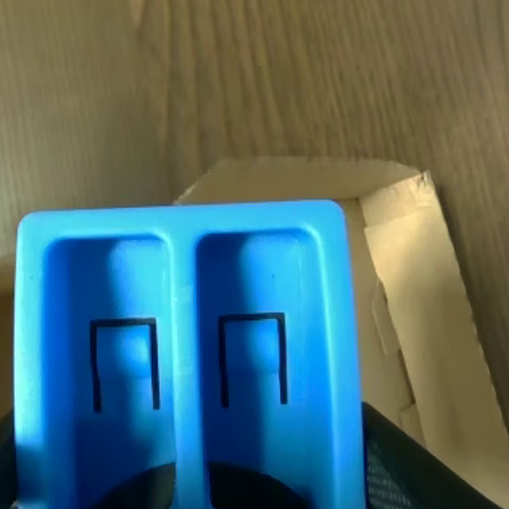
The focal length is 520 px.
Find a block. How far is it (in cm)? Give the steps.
Position in the image: (182, 350)
Edge pixels: (15, 382), (358, 370)
Size in pixels = √((358 - 15)² + (382 - 370)²) = 343 px
Actual size ≈ 4.9 cm
Depth = focal length × actual size / size in pixels = 520 × 4.9 / 343 = 7.4 cm
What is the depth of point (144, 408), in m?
0.082
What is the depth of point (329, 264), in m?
0.077
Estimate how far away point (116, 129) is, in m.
0.299
